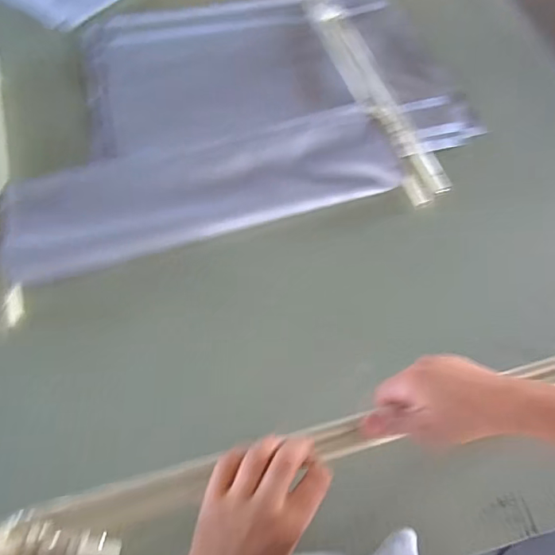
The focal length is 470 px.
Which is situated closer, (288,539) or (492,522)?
(288,539)

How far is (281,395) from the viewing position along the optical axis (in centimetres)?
86.5

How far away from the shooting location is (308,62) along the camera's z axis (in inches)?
36.17

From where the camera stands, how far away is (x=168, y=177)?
2.568ft

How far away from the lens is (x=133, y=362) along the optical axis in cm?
77.9

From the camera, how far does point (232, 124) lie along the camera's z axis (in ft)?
2.857

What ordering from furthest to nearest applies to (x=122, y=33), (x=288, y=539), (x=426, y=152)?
1. (x=122, y=33)
2. (x=426, y=152)
3. (x=288, y=539)

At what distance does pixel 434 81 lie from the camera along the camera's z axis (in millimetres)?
953

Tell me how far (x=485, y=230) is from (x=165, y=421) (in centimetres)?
61.9

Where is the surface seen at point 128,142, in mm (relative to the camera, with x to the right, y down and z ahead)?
(-260, -240, 859)

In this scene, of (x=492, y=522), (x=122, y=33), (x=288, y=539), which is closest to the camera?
(x=288, y=539)

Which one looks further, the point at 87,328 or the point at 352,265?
the point at 352,265

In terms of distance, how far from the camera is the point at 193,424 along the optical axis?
81.9cm

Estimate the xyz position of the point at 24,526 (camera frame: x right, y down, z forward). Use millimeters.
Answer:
(-187, 186, 387)

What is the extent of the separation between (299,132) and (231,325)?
0.370 metres

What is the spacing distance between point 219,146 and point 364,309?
1.280 feet

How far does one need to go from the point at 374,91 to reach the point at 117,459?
2.516 ft

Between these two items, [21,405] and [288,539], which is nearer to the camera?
[288,539]

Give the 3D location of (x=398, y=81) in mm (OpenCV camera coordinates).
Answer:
(256, -413, 950)

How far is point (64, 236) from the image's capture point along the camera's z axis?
0.723 metres

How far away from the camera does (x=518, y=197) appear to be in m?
0.743

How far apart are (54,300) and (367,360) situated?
518 mm

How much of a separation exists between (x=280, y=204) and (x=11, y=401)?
0.487m
